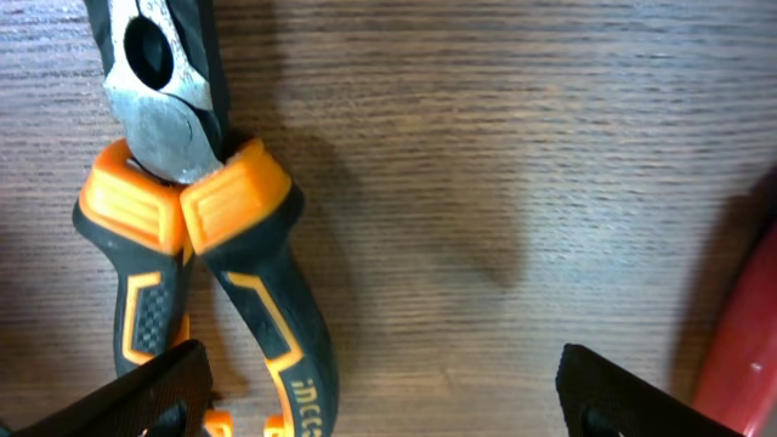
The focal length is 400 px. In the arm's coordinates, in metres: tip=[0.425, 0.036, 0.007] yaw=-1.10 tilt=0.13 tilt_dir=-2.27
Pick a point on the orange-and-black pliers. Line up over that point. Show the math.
Orange-and-black pliers: at (179, 200)
Going straight down, the gripper lands at: (381, 306)
Offset right in the image ≈ -0.036 m
Offset up in the image ≈ 0.045 m
Image right, in the arm's axes = (cos(yaw), sin(yaw)) = (cos(-1.10), sin(-1.10)) = (0.454, -0.891)
Image up, in the arm's axes = (-sin(yaw), cos(yaw)) = (0.891, 0.454)
Move = offset right × image right + offset up × image up = -0.036 × (0.454, -0.891) + 0.045 × (0.891, 0.454) = (0.024, 0.053) m
New position = tip + move = (0.425, 0.036) + (0.024, 0.053) = (0.449, 0.089) m
Distance to move = √(0.024² + 0.053²) = 0.058 m
Lined up already (within 0.02 m)? 0.058 ≥ 0.02, so no
